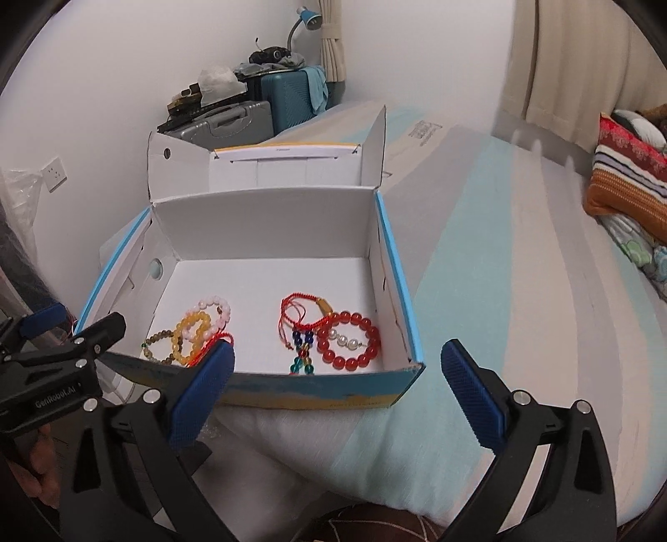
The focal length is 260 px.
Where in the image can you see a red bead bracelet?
(348, 346)

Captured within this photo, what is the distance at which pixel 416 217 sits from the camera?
1.591ft

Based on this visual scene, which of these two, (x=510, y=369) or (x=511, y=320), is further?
(x=511, y=320)

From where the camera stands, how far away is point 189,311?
0.312m

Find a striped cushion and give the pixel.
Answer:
(629, 183)

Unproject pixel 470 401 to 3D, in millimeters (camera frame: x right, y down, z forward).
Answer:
(48, 48, 77)

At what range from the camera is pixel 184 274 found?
0.361 meters

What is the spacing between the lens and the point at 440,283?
35.9cm

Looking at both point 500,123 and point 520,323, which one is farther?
point 500,123

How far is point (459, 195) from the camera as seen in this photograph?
0.567 meters

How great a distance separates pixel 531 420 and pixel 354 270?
330 mm

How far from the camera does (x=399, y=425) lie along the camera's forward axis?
230mm

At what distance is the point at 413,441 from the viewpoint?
216mm

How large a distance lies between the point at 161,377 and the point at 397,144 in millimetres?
906

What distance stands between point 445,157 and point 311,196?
2.133 feet

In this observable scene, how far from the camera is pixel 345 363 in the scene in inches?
10.72

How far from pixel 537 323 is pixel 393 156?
62.3 cm

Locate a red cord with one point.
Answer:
(298, 313)

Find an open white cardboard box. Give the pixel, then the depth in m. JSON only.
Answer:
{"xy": [271, 225], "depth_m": 0.345}

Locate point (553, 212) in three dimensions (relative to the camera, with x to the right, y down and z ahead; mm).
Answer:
(647, -179, 565)

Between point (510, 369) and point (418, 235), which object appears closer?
point (510, 369)
